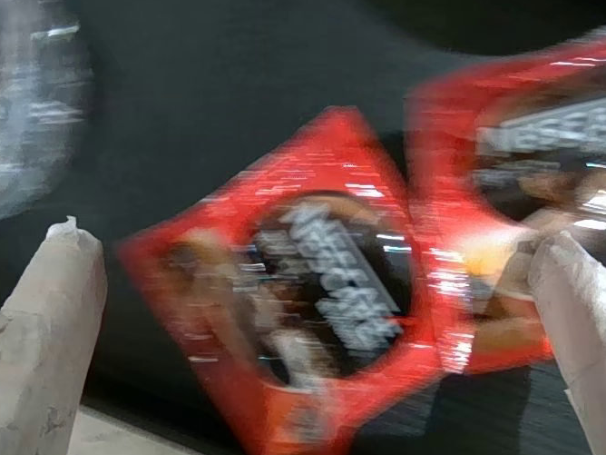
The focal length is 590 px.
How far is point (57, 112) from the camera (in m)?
0.125
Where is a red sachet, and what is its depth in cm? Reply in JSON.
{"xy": [279, 277], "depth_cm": 12.8}
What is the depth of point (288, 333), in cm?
12.9
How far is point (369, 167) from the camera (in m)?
0.121
